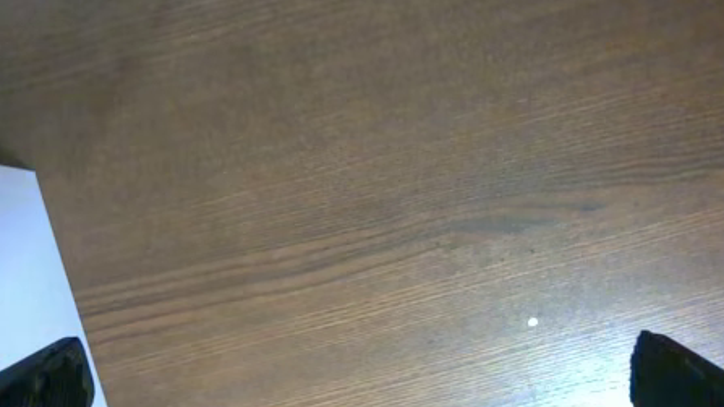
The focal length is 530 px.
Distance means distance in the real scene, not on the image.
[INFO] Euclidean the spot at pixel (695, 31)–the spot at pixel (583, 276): 18.2 centimeters
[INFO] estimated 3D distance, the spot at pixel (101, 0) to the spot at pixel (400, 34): 20.5 centimeters
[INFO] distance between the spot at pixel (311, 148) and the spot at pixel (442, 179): 8.8 centimeters
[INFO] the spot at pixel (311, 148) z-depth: 34.2 centimeters
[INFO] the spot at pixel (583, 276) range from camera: 34.4 centimeters
